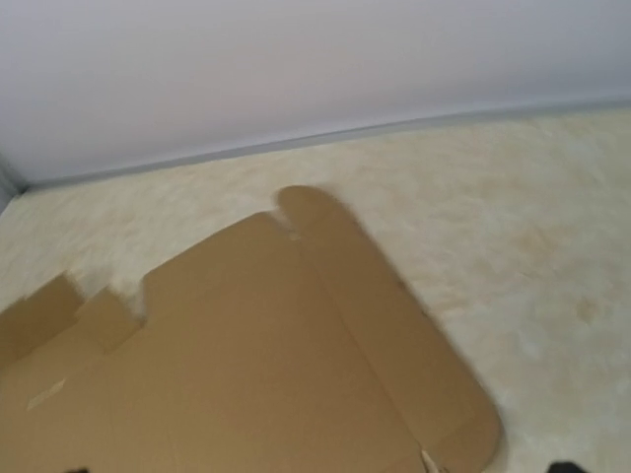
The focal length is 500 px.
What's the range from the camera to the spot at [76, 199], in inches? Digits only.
30.1
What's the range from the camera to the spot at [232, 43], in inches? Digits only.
22.3
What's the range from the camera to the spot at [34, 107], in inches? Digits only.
28.7
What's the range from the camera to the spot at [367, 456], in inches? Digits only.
13.6
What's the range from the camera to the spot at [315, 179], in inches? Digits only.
22.3
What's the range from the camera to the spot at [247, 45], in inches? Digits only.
22.2
